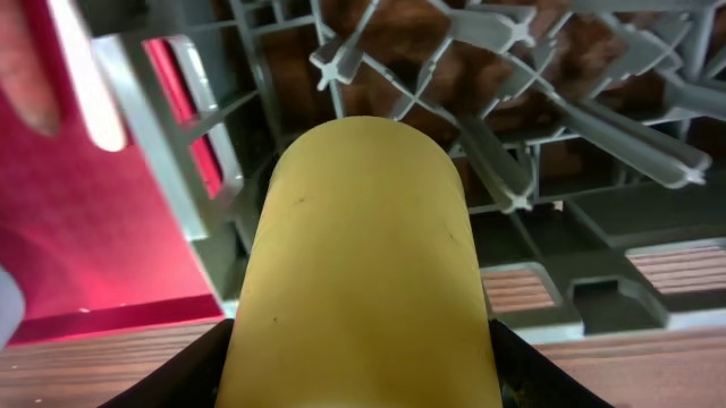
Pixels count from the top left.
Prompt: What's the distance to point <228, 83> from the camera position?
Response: 7 in

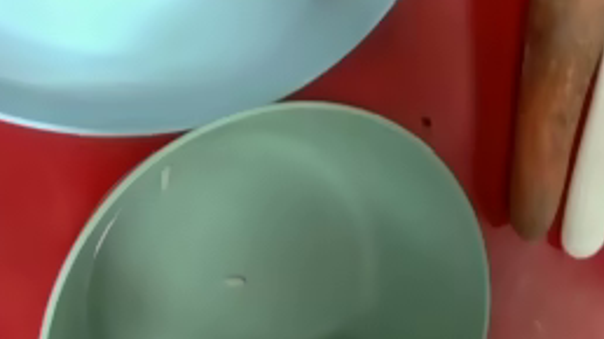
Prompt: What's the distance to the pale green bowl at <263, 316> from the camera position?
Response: 9 in

